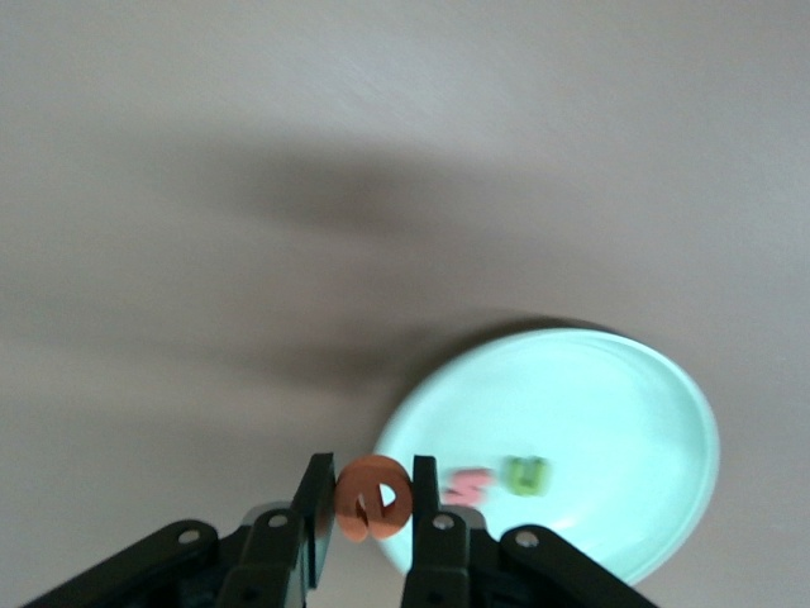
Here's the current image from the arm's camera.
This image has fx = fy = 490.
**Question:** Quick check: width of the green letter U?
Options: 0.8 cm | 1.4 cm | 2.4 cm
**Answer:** 2.4 cm

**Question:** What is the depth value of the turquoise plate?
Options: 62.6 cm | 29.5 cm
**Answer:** 29.5 cm

